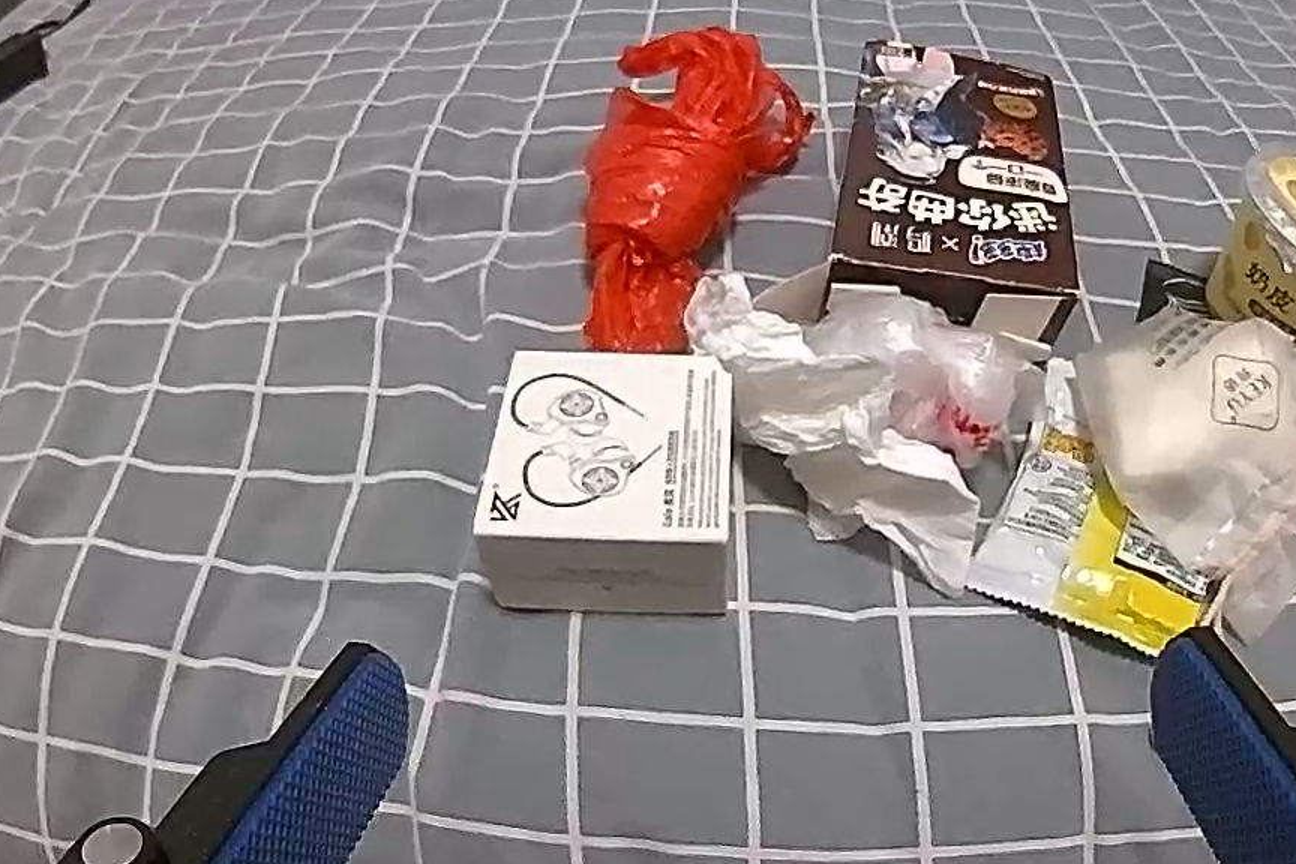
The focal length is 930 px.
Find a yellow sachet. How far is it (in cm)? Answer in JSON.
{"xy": [1101, 554], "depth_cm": 27.6}
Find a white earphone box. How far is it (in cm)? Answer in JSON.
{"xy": [612, 482], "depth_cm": 25.1}
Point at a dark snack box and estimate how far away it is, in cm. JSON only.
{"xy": [956, 188], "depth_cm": 34.3}
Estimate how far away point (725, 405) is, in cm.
27.1
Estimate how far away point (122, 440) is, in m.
0.287
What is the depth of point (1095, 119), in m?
0.473
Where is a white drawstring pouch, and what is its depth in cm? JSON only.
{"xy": [1220, 422], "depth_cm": 27.8}
